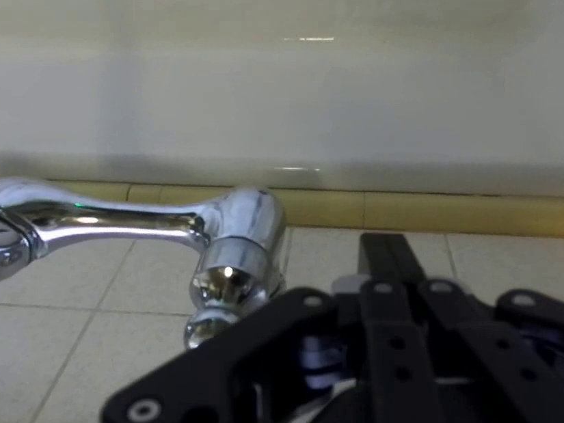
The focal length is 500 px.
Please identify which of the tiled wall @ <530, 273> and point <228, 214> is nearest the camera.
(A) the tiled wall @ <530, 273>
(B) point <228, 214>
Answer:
B
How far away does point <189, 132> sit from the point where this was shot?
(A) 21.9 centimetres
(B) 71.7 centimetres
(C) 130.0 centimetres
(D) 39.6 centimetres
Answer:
D
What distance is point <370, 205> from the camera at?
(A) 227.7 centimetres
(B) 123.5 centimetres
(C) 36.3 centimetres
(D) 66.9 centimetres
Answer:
C
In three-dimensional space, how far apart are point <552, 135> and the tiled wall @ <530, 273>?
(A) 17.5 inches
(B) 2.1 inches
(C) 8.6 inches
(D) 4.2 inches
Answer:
D
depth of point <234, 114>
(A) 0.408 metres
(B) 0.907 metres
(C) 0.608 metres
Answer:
A
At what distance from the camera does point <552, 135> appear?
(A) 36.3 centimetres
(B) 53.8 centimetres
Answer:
A
